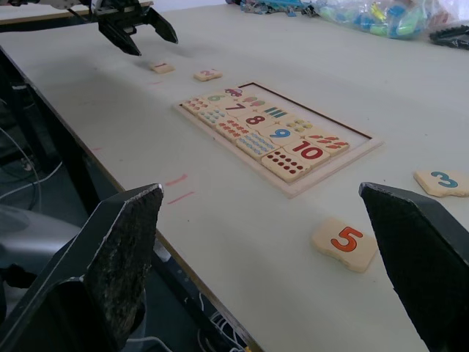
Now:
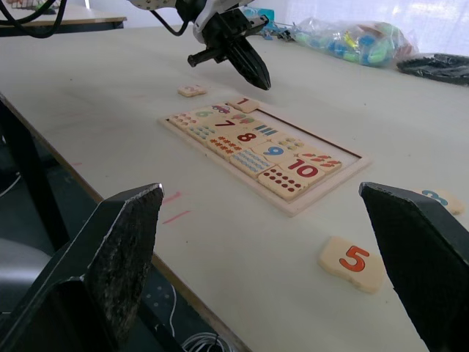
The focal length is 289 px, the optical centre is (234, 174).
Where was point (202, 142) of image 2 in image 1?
[211, 126]
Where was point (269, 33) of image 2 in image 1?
[292, 9]
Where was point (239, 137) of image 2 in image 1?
[247, 120]
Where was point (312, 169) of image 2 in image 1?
[317, 151]
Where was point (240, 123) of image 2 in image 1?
[251, 106]
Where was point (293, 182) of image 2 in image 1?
[295, 165]
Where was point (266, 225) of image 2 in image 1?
[264, 206]
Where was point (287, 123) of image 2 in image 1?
[299, 105]
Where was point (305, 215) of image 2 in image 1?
[305, 196]
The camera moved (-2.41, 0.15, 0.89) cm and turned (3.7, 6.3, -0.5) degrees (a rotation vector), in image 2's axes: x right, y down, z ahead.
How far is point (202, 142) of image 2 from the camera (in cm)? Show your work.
Same point in image 1: (211, 126)
Lens distortion: small
Corrected for the turn = (211, 126) rotated by (-3.7, -6.3, 0.5) degrees = (179, 144)
Parallax in x = 179 - 202 = -23 px
Pixels from centre = 179 - 234 = -55 px
Depth = (focal length · move right - pixels from centre · move ahead) / parallax = (289 · (-2.41) - (-55) · 0.89) / (-23) = (-696.49 - (-48.95)) / (-23) = -647.54 / (-23) = 28.2 cm
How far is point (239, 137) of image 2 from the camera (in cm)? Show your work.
Same point in image 1: (247, 120)
Lens distortion: small
Corrected for the turn = (247, 120) rotated by (-3.7, -6.3, 0.5) degrees = (216, 139)
Parallax in x = 216 - 239 = -23 px
Pixels from centre = 216 - 234 = -18 px
Depth = (focal length · move right - pixels from centre · move ahead) / parallax = (289 · (-2.41) - (-18) · 0.89) / (-23) = (-696.49 - (-16.02)) / (-23) = -680.47 / (-23) = 29.6 cm
